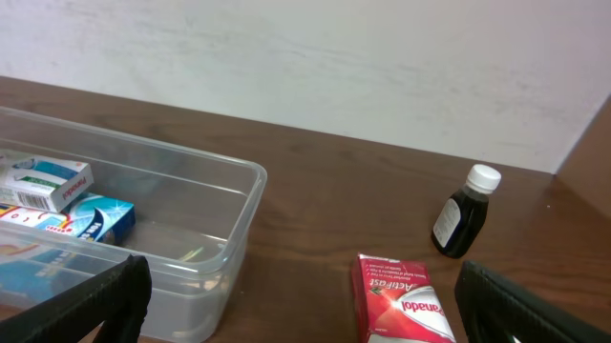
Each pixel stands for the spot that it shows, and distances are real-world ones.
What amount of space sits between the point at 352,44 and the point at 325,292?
0.416 m

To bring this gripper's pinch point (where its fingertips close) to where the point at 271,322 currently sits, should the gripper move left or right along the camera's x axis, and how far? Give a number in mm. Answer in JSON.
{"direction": "left", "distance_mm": 26}

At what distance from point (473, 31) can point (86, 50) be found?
0.675 metres

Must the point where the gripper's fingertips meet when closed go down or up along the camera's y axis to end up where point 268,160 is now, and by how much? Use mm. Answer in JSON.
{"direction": "up", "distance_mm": 50}

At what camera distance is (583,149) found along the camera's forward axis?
1.944 ft

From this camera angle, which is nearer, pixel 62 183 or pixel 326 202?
pixel 62 183

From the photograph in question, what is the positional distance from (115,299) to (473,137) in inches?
26.20

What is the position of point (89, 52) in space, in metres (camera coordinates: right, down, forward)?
(-0.383, -0.211, 0.551)

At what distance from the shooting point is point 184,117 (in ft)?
1.847

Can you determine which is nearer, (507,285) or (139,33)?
(507,285)

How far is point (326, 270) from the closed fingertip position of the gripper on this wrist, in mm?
235

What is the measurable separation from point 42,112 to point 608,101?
981 mm

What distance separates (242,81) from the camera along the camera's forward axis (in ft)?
1.868

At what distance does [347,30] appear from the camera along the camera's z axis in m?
0.522

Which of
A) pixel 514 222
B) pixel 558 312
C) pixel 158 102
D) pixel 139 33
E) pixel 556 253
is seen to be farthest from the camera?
pixel 158 102

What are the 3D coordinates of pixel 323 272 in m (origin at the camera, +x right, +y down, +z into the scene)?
(0.021, 0.104, 0.315)

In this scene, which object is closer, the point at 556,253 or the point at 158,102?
the point at 556,253

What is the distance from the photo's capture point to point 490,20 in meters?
0.508

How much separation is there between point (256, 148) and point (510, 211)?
41.8 cm

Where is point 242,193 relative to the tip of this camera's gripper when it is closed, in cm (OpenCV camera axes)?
(-5.5, -1.3, 18.6)

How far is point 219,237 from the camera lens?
0.324 m

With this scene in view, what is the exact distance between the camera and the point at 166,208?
1.001 feet

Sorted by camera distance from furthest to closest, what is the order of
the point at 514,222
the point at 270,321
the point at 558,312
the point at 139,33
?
the point at 139,33 → the point at 514,222 → the point at 270,321 → the point at 558,312

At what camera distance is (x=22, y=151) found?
0.278 meters

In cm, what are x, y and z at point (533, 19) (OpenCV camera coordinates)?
(38.0, -24.9, 50.6)

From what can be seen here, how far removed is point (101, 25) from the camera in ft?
1.730

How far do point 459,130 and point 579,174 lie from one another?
0.800ft
